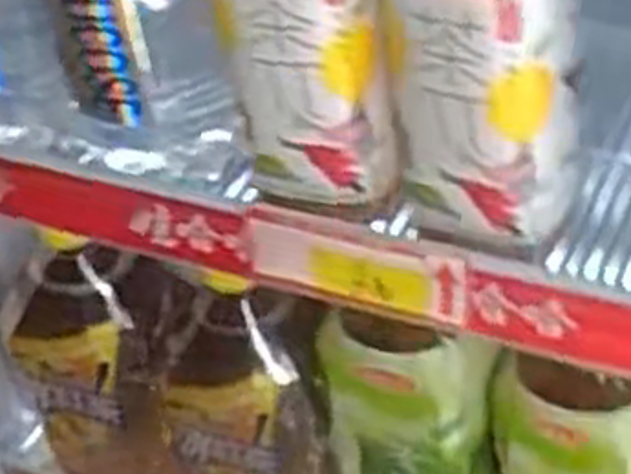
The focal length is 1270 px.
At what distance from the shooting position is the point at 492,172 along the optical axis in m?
0.452

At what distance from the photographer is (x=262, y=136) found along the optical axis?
50.6cm

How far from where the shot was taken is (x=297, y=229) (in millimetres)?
507

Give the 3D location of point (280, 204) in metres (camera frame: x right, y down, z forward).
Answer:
(-0.014, -0.014, 0.527)

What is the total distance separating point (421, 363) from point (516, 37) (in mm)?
185

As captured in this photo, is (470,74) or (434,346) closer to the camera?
(470,74)

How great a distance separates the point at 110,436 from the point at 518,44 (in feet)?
1.310

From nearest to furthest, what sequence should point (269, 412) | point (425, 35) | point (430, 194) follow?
point (425, 35) < point (430, 194) < point (269, 412)

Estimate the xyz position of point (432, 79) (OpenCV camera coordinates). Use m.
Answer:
(0.041, -0.055, 0.442)

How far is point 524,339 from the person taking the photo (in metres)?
0.477

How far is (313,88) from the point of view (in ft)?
1.573

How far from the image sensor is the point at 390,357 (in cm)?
55.6

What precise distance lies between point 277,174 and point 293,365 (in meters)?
0.150

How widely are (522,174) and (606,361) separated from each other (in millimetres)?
76

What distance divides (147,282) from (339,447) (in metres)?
0.140

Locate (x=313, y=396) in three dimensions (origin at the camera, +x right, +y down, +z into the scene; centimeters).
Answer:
(-0.1, 7.9, 64.1)

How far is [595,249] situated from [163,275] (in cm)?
26.5

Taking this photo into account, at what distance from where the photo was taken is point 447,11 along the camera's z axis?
0.419 metres

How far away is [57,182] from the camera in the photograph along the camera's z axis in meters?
0.555

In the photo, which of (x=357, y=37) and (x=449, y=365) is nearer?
(x=357, y=37)

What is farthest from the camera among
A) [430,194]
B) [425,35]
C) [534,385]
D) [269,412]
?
[269,412]

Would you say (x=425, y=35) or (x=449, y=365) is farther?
(x=449, y=365)

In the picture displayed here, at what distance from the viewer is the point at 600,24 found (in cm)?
58.4
